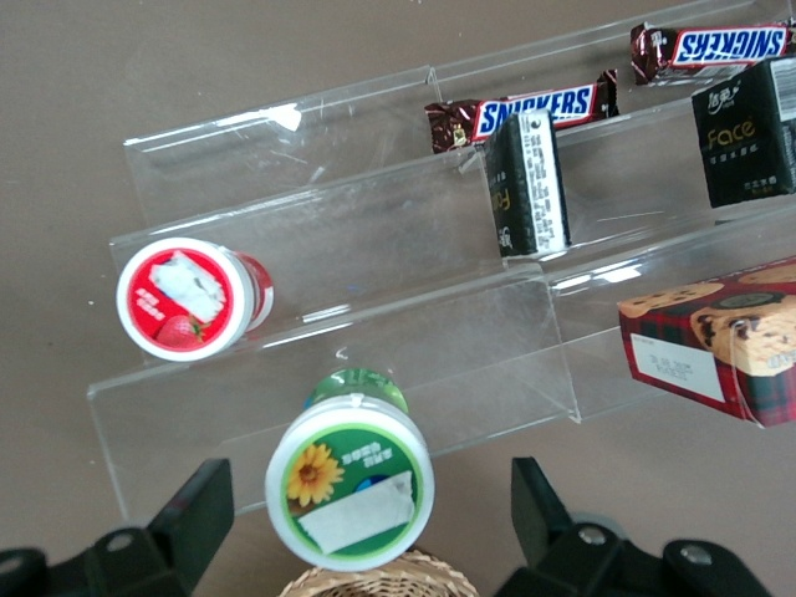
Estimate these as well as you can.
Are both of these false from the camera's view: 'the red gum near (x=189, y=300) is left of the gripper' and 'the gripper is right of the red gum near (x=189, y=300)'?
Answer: no
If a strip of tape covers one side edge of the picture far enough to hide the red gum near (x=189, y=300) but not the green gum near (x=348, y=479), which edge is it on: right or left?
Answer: left
